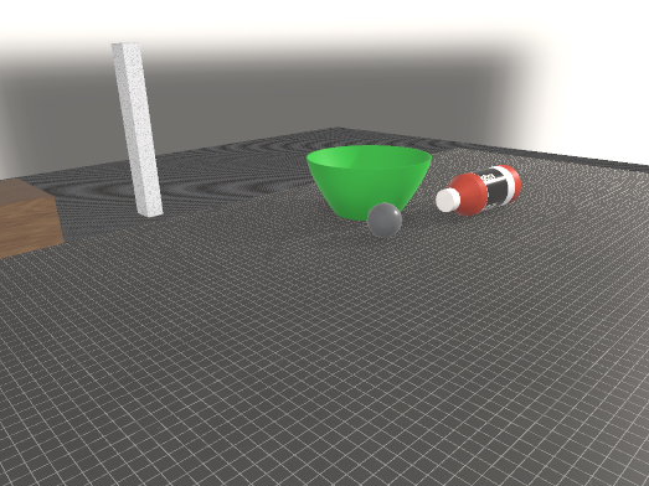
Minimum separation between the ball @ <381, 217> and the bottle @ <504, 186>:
8.1 centimetres
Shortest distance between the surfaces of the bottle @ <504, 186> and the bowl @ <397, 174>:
2.8 centimetres
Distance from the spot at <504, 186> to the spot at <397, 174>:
17.0 centimetres
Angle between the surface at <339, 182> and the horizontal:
68°
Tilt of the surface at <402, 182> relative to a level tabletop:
67°
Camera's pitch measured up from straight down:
70°
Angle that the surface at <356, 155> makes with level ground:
71°
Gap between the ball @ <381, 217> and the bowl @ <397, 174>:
2.5 centimetres
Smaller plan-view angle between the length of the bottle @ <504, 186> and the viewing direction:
51°
